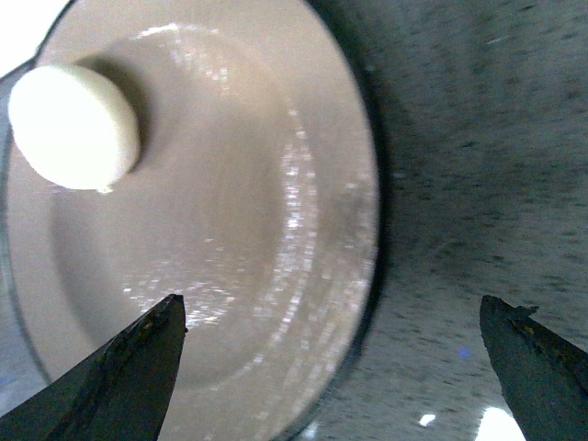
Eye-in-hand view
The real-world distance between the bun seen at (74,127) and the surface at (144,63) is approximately 46 mm.
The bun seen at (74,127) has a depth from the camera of 173 mm.
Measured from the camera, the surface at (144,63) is 181 mm away.
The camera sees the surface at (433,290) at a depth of 141 mm.
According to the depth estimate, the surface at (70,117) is 171 mm from the camera.
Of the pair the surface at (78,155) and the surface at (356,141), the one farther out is the surface at (78,155).
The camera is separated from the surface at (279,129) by 150 mm.
